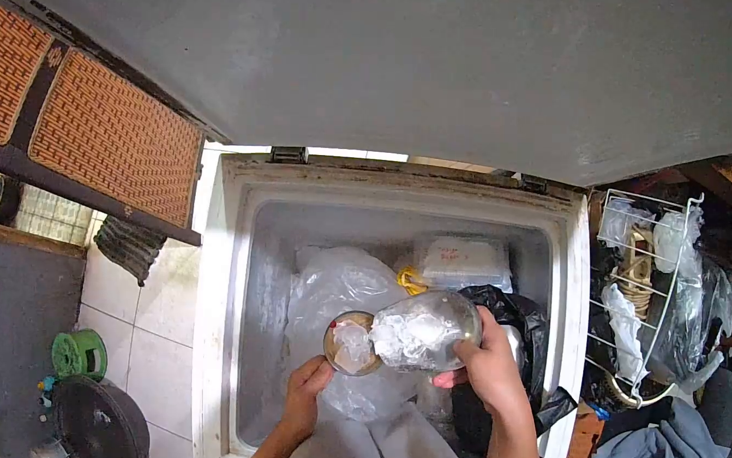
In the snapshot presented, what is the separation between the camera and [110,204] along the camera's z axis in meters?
0.68

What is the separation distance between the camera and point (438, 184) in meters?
0.44

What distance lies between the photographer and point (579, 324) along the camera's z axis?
39.5cm

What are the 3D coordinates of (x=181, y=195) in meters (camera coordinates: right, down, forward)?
(-0.665, -0.139, 1.086)

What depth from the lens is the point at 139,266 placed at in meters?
1.20

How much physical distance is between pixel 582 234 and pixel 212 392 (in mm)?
567

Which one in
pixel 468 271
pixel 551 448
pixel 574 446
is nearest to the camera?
pixel 551 448

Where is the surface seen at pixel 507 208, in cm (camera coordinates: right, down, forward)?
(19.6, -3.2, 43.7)

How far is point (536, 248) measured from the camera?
0.49 m

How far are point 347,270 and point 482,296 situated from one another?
23.5 centimetres

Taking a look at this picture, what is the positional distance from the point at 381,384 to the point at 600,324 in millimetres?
391

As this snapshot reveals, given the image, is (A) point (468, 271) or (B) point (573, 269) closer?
(B) point (573, 269)

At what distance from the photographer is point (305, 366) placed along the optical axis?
386mm

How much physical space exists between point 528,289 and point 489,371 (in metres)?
0.27

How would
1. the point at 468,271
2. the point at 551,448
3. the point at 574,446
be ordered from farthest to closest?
the point at 574,446 → the point at 468,271 → the point at 551,448

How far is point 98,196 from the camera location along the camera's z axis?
0.64 meters

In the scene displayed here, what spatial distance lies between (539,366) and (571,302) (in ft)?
0.33

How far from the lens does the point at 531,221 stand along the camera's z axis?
0.45m

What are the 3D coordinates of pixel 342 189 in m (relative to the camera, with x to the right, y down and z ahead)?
(-0.030, -0.051, 0.433)

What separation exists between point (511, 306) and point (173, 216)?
1070 millimetres

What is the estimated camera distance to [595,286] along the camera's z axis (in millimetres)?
465

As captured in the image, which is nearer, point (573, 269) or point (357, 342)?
point (357, 342)
